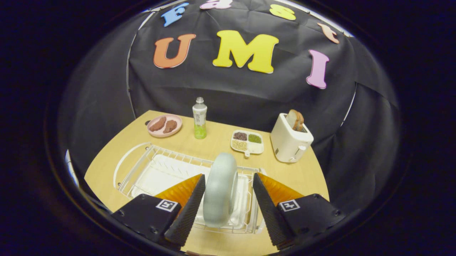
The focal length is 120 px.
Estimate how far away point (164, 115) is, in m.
0.64
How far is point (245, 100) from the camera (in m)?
0.66
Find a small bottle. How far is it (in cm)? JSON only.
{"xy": [199, 118], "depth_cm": 49.1}
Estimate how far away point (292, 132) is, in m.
0.42
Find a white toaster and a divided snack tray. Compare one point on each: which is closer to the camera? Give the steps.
White toaster: at (290, 140), depth ≈ 41.1 cm
Divided snack tray: at (247, 142), depth ≈ 57.4 cm
Comparison: 41.1 < 57.4
Closer: white toaster
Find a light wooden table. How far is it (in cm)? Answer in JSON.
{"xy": [306, 174], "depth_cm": 43.8}
